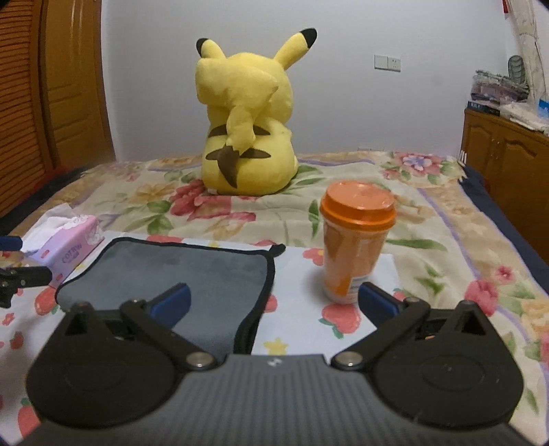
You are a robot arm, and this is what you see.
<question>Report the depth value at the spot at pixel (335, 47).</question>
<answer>1.21 m.</answer>
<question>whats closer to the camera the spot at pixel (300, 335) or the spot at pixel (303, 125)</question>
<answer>The spot at pixel (300, 335).</answer>
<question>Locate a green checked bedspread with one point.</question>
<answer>The camera can't see the green checked bedspread from here.</answer>
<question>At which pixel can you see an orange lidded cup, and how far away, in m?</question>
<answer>(354, 240), 0.24 m</answer>
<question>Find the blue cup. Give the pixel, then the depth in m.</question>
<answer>There isn't a blue cup in this view.</answer>
